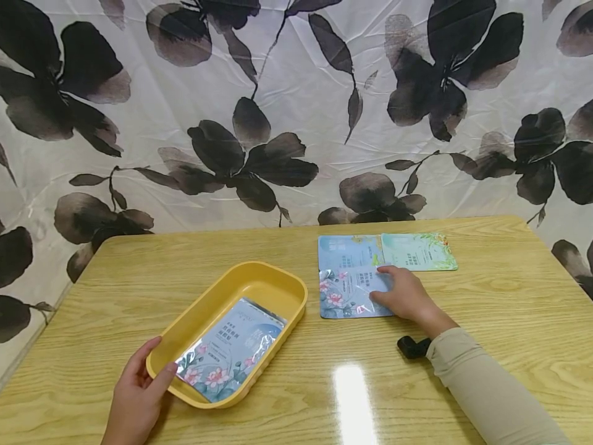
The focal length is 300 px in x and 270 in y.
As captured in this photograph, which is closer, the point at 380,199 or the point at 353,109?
the point at 353,109

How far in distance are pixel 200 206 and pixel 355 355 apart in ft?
1.510

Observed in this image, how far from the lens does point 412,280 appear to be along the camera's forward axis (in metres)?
0.489

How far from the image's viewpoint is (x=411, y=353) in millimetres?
450

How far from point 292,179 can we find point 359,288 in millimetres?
276

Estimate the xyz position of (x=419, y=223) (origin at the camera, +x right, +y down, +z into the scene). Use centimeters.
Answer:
(30.0, 0.4, 70.2)

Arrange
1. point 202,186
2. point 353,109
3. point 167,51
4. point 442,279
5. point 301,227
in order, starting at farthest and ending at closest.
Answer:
1. point 301,227
2. point 202,186
3. point 442,279
4. point 353,109
5. point 167,51

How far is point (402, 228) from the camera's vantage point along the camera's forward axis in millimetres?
693

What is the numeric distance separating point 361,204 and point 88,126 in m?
0.533

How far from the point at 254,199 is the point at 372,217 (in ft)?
0.912

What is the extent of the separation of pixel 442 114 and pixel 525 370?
493 mm

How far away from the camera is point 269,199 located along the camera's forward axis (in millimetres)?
666

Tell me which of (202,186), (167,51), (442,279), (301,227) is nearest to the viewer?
(167,51)

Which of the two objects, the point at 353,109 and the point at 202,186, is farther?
the point at 202,186

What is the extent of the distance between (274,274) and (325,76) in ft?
1.310

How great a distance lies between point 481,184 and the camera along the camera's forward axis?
63.3 centimetres

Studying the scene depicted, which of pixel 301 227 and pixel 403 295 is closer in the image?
pixel 403 295

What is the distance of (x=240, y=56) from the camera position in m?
0.462

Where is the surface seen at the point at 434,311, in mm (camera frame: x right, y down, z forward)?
(212, 152, 440)

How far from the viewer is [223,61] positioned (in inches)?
18.33

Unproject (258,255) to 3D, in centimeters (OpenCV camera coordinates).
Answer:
(-8.1, 7.9, 66.7)

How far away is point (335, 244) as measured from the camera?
2.169ft

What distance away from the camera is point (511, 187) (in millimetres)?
633
